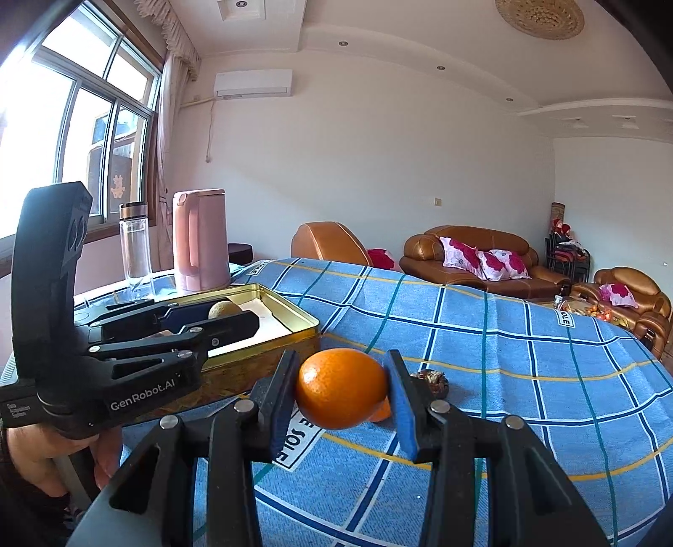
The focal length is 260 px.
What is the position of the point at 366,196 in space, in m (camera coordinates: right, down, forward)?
(0.283, -0.967, 2.563)

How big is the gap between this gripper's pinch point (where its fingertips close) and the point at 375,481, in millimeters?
111

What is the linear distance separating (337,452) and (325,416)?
123 mm

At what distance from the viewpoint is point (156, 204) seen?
184.4cm

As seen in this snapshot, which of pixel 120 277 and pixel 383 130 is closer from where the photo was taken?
pixel 120 277

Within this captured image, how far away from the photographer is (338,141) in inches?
91.29

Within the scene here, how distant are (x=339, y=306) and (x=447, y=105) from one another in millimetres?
3247

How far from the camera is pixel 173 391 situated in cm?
8.9

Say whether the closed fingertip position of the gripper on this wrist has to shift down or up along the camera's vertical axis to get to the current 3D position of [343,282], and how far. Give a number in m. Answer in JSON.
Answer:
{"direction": "up", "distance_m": 0.051}

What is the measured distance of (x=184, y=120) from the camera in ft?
6.206

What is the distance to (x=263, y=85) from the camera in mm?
1843

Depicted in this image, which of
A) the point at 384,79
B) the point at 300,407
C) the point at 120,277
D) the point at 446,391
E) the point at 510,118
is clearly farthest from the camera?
the point at 510,118

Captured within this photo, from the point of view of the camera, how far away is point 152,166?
165.0 cm

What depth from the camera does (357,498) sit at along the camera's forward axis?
0.450 ft

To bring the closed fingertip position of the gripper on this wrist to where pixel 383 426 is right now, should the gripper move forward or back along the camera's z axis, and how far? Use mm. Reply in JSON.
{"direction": "forward", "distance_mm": 80}

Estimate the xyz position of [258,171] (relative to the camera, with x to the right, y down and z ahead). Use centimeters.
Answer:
(-80.3, -116.2, 227.7)

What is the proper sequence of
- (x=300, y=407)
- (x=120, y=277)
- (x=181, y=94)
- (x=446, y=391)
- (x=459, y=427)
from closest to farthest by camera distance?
(x=459, y=427) → (x=300, y=407) → (x=446, y=391) → (x=120, y=277) → (x=181, y=94)

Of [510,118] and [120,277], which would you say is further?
[510,118]

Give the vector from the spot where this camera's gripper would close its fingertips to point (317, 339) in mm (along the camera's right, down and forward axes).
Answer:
(-26, 22, 169)

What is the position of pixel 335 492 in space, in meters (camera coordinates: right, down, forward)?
(-0.003, 0.144, 0.142)

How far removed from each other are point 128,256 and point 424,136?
9.809 feet

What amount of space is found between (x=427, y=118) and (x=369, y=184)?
1.133 meters

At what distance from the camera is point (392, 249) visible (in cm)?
279.1

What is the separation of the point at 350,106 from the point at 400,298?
8.627 feet

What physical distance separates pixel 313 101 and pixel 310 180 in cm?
88.1

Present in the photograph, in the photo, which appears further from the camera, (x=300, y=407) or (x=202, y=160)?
(x=202, y=160)

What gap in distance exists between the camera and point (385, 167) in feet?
8.190
